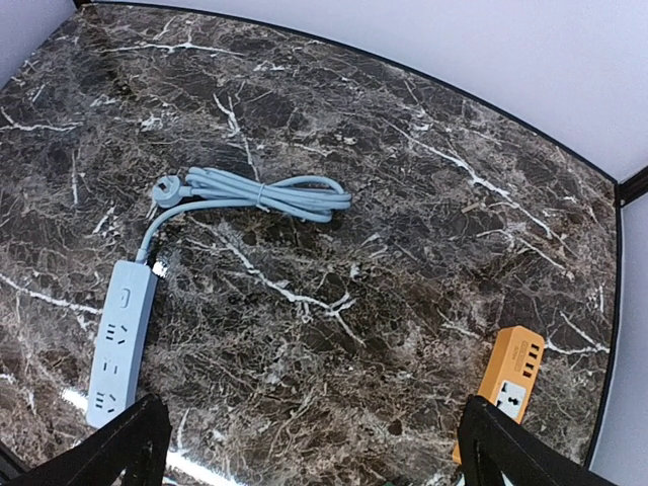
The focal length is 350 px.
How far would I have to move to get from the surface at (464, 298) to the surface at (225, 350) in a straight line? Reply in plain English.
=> The distance is about 26.1 cm.
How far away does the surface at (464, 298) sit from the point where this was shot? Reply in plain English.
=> Somewhere near 35.9 cm.
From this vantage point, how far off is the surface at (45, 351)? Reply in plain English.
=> It's roughly 30.0 cm from the lens.
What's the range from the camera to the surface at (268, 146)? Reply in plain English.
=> Approximately 40.3 cm.
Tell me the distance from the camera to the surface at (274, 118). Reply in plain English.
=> Depth: 41.7 cm.
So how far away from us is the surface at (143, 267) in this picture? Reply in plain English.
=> It's roughly 31.6 cm from the lens.
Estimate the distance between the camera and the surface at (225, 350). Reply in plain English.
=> Somewhere near 32.3 cm.
